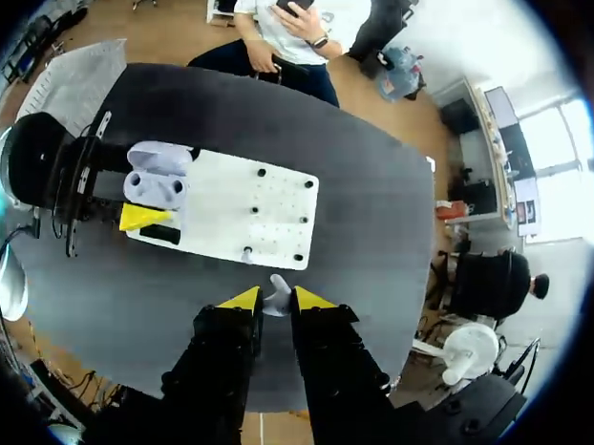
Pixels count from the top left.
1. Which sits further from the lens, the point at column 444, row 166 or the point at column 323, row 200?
I think the point at column 444, row 166.
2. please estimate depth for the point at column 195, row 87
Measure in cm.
28.3 cm from the camera.
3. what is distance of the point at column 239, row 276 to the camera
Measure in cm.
Its depth is about 29.3 cm.
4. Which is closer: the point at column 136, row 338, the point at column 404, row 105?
It's the point at column 136, row 338.
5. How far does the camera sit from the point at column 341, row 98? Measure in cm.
About 134.0 cm.
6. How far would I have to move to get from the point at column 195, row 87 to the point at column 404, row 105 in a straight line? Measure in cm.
212.5 cm or so.
